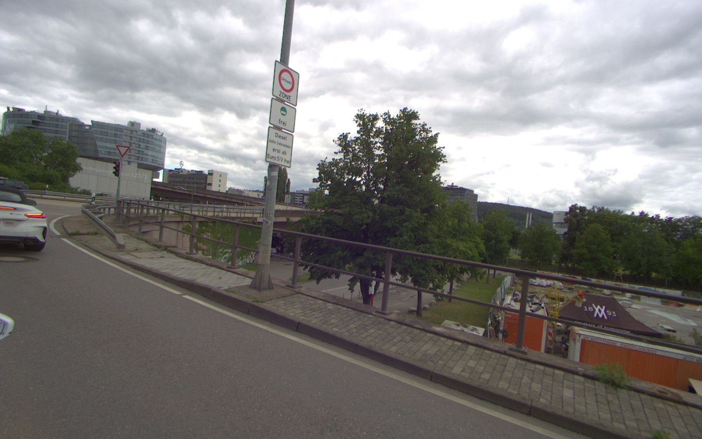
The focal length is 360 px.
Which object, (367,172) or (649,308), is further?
(649,308)

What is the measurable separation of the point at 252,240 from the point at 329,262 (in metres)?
29.4

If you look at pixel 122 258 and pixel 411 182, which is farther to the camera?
pixel 411 182

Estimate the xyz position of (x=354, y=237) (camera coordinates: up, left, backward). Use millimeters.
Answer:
(-460, -125, -20905)

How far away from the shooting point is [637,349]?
14.5m

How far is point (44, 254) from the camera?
7871 mm

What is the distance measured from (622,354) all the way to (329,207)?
14.6 metres

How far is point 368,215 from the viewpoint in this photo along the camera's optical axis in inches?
704

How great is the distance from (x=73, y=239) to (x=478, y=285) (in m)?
50.3

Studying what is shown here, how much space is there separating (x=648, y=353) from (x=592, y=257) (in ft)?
195

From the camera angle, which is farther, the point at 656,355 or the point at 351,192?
the point at 351,192

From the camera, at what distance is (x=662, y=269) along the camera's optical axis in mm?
59312

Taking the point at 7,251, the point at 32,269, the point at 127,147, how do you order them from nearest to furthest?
the point at 32,269 < the point at 7,251 < the point at 127,147

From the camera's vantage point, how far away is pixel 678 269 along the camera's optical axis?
206ft

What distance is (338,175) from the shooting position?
2258 cm

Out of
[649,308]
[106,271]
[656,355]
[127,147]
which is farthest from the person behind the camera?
[649,308]

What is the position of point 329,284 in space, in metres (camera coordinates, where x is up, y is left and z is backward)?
(-6.07, 2.60, -40.95)

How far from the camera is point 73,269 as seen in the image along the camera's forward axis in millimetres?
6922

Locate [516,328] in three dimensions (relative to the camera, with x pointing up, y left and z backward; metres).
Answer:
(-5.62, -9.70, -21.31)

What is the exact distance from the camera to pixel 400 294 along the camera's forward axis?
40.0 meters

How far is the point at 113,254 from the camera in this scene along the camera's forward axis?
8.89 m

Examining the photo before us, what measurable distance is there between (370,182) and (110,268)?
13.8m

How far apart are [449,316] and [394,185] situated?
14419mm
